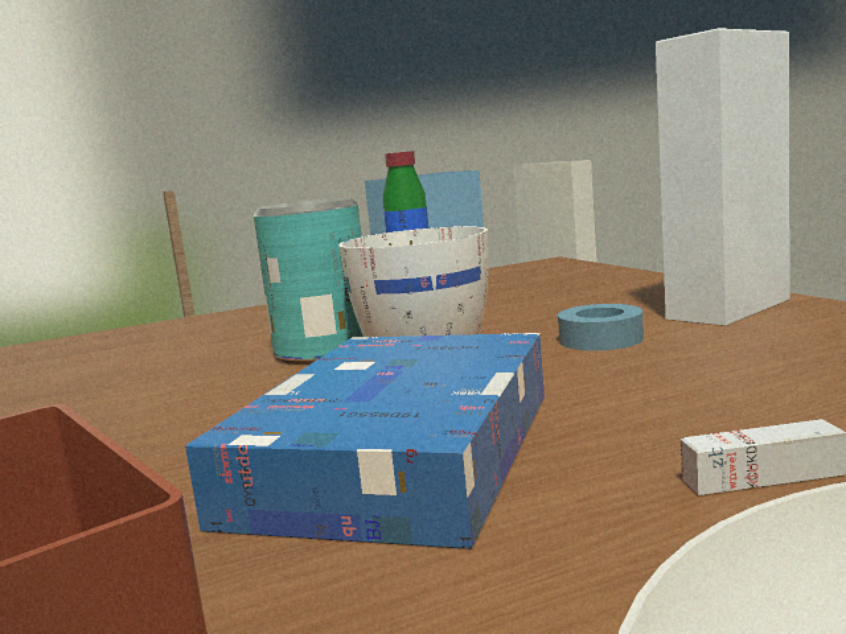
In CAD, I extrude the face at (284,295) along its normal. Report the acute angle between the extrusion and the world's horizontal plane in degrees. about 0 deg
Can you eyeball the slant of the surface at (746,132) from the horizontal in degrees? about 90 deg
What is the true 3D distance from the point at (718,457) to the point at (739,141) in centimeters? about 30.2 centimeters
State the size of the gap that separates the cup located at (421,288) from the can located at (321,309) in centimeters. about 0.6 centimeters
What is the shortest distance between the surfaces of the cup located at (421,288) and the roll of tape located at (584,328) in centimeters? about 5.1 centimeters
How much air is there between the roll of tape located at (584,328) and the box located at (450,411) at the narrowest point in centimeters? about 9.5 centimeters
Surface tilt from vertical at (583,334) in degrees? about 0 deg
